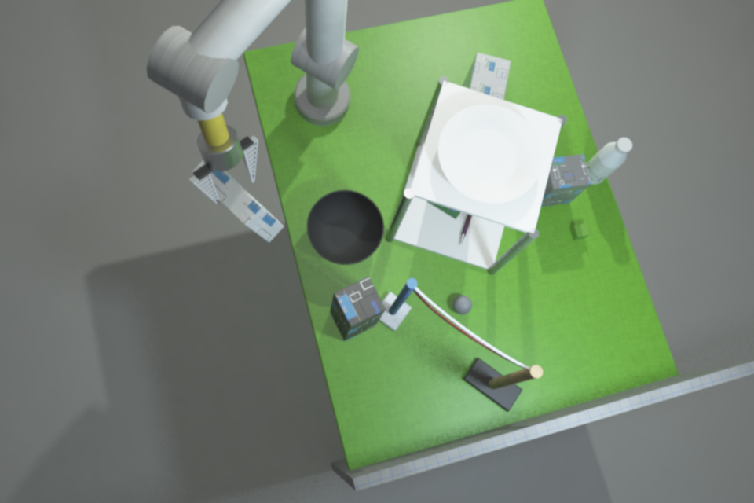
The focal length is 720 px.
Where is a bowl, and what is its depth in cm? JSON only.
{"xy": [345, 227], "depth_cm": 148.2}
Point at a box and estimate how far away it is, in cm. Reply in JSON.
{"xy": [356, 308], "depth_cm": 124.8}
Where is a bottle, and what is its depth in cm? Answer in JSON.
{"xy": [608, 159], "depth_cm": 145.7}
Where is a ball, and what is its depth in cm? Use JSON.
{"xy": [462, 304], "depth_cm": 143.1}
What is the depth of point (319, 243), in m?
1.454
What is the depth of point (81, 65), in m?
2.180
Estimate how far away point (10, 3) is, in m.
2.207
